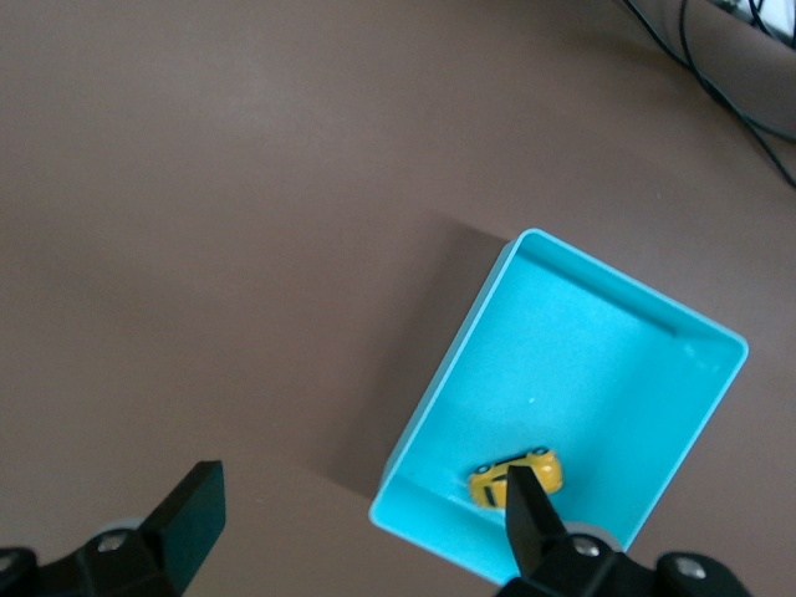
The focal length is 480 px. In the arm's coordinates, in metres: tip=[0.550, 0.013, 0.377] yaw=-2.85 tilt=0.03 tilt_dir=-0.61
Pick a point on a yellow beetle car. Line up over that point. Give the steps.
Yellow beetle car: pixel (488, 481)
Going straight down, the gripper lands at: (395, 322)
Offset right in the image ≈ 0.101 m
Offset up in the image ≈ -0.175 m
Image right, in the arm's axes = (cos(yaw), sin(yaw)) = (cos(-2.85), sin(-2.85)) = (-0.958, -0.287)
Image up, in the arm's axes = (-sin(yaw), cos(yaw)) = (0.287, -0.958)
Move = offset right * image right + offset up * image up = 0.101 * (-0.958, -0.287) + (-0.175) * (0.287, -0.958) = (-0.147, 0.139) m
Target = tip + move = (0.550, 0.013) + (-0.147, 0.139) = (0.403, 0.152) m
Length of the move = sqrt((-0.147)^2 + 0.139^2) = 0.202 m
Lined up before the move (within 0.02 m)? 0.202 >= 0.02, so no
